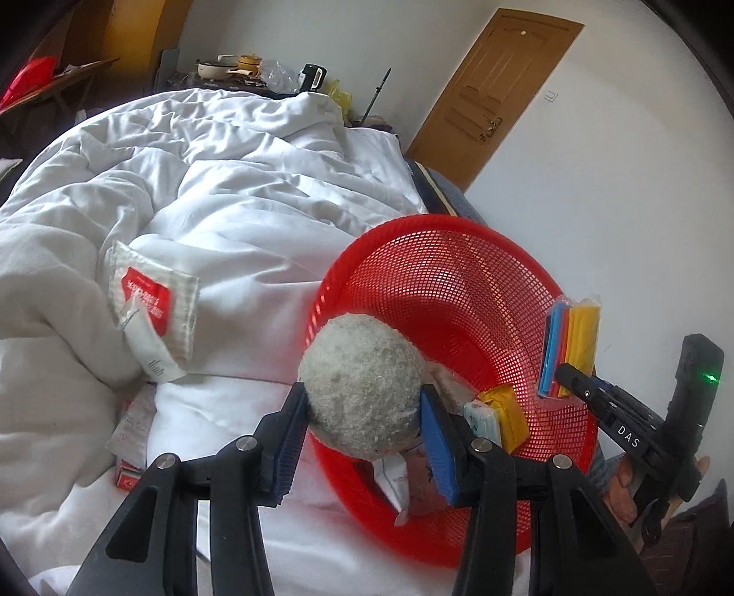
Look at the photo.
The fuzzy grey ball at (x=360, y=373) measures 4.6 centimeters across.
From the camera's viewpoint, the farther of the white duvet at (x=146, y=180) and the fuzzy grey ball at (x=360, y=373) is the white duvet.
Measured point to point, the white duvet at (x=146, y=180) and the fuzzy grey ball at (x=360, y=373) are 54.8 centimeters apart.
